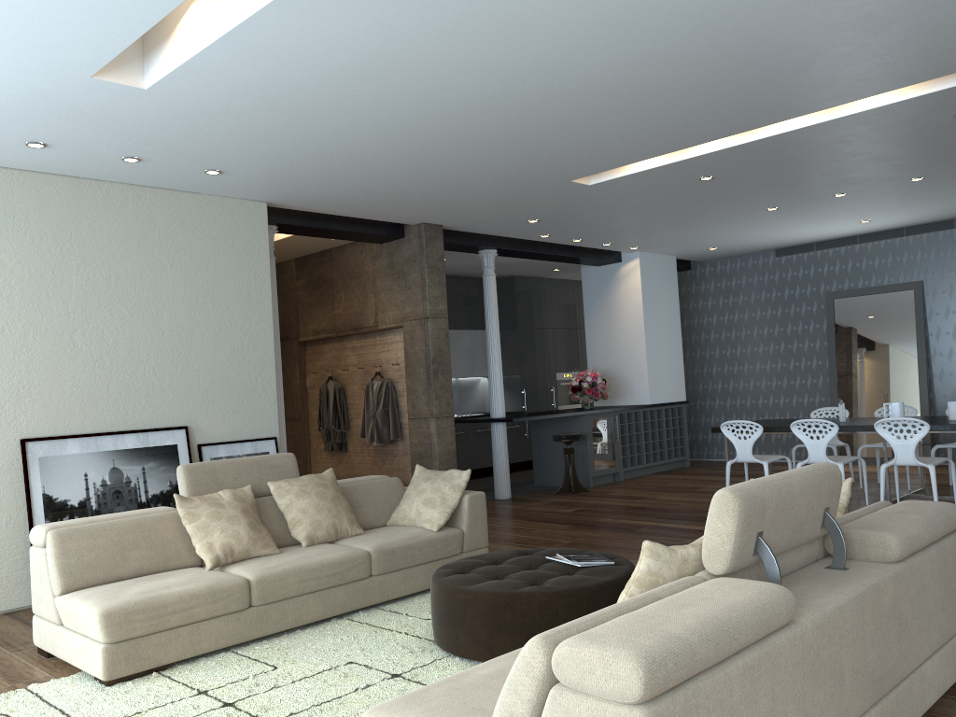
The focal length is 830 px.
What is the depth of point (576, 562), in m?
4.252
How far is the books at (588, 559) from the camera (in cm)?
427.3
